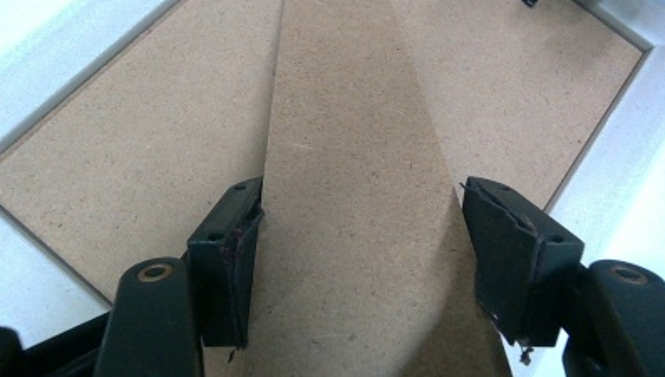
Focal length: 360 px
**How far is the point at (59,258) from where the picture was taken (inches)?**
5.1

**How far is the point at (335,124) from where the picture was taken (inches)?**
4.1

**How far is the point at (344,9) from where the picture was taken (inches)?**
5.9

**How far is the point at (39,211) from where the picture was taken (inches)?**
5.7

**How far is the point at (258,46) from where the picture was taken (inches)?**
6.2

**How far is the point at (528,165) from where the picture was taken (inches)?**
6.1

